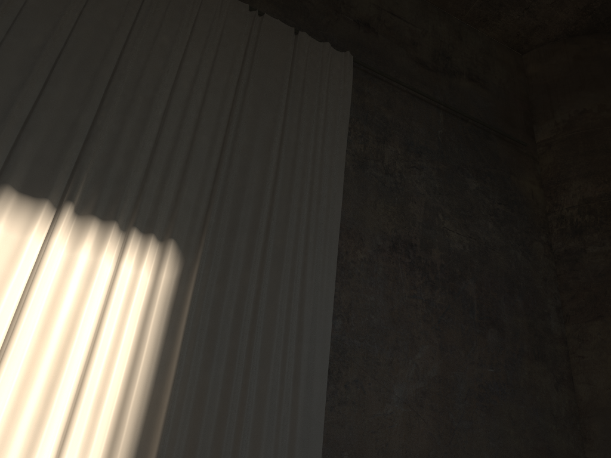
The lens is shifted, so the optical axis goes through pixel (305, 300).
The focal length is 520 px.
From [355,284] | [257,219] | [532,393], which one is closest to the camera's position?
[257,219]

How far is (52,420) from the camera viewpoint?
431 centimetres

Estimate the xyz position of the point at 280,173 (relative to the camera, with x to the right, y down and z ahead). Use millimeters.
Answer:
(-311, -1554, 6433)

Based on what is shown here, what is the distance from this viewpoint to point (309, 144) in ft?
22.6

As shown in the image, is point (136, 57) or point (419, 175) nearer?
point (136, 57)

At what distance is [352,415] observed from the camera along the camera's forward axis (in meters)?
5.73

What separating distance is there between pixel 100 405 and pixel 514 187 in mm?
7376

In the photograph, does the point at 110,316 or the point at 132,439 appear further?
the point at 110,316

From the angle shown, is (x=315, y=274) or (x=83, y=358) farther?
(x=315, y=274)

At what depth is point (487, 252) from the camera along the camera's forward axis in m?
7.84

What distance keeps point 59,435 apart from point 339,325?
313 cm

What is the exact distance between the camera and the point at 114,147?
18.4ft

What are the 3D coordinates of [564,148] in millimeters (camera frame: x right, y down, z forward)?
(4597, -2687, 9320)

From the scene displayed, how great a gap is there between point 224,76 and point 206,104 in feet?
2.15

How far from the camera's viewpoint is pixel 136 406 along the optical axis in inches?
182

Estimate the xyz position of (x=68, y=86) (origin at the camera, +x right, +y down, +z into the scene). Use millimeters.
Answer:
(-2574, -2320, 5706)

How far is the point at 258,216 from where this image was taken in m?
6.05

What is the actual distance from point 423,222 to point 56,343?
5081mm

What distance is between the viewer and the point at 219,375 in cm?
509

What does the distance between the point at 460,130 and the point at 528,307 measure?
10.6 feet

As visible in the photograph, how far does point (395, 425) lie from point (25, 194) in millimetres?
4507

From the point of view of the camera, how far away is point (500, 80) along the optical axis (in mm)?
10123

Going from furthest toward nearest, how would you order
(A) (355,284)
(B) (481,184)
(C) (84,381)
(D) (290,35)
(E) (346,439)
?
(B) (481,184) > (D) (290,35) > (A) (355,284) > (E) (346,439) > (C) (84,381)
